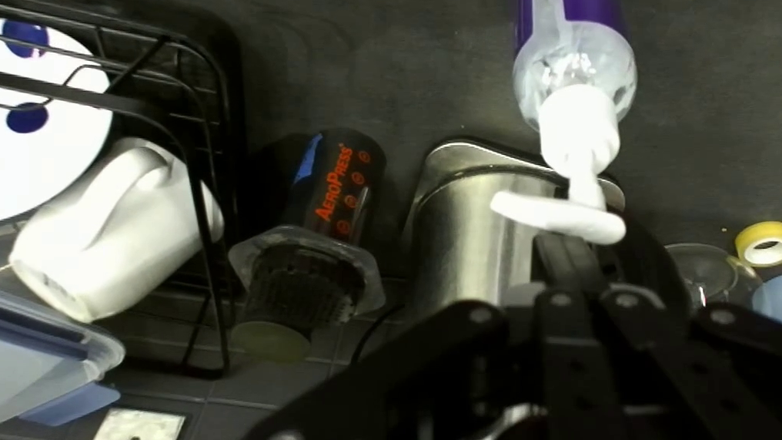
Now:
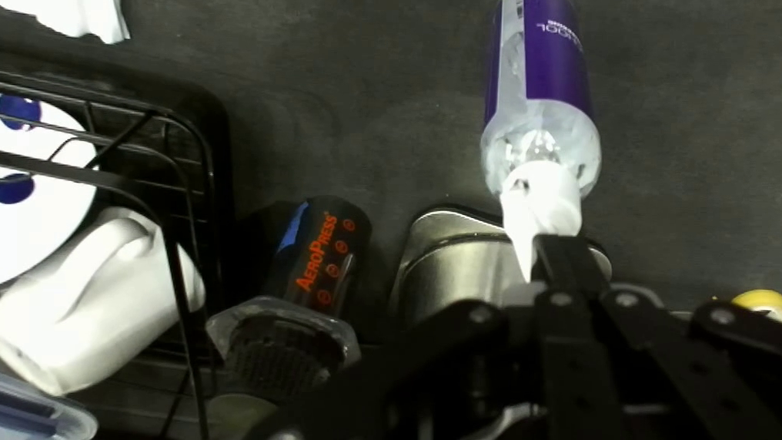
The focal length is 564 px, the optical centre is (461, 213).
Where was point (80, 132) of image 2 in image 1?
[94, 57]
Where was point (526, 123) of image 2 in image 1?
[565, 46]
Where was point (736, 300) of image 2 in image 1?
[744, 232]
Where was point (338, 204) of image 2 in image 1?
[352, 136]
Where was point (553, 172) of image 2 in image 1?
[592, 96]
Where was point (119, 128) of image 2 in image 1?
[130, 56]
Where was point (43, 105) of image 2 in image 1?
[50, 32]
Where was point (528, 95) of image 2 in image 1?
[566, 16]
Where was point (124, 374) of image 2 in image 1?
[142, 305]
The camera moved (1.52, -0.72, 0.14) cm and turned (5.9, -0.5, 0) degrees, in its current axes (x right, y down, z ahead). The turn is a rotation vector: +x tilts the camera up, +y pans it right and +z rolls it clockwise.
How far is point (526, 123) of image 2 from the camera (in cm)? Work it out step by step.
Same point in image 1: (565, 46)
Lens distortion: small
Without the rotation = (565, 46) rotated by (-5.9, 0.5, 0) degrees = (567, 107)
Disparity in x = 567 - 526 = 41 px
Pixels from centre = 567 - 461 = 106 px
Depth = (focal length * move right - pixels from centre * move ahead) / disparity = (564 * 1.52 - 106 * 0.14) / 41 = (857.28 - 14.84) / 41 = 842.44 / 41 = 20.5 cm
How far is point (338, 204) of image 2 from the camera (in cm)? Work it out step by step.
Same point in image 1: (352, 136)
Lens distortion: small
Without the rotation = (352, 136) rotated by (-5.9, 0.5, 0) degrees = (358, 195)
Disparity in x = 358 - 338 = 20 px
Pixels from centre = 358 - 461 = -103 px
Depth = (focal length * move right - pixels from centre * move ahead) / disparity = (564 * 1.52 - (-103) * 0.14) / 20 = (857.28 - (-14.42)) / 20 = 871.7 / 20 = 43.6 cm
